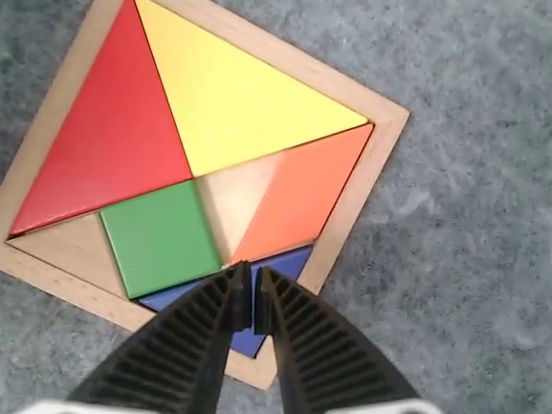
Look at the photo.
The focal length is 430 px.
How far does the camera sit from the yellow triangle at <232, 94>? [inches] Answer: 6.5 in
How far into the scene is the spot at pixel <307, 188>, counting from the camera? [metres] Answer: 0.172 m
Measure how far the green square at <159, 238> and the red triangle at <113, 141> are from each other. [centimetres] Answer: 4.1 cm
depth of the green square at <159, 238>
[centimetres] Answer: 16.7 cm
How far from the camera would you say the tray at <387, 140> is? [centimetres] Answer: 17.2 cm
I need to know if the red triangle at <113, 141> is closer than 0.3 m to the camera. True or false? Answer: true
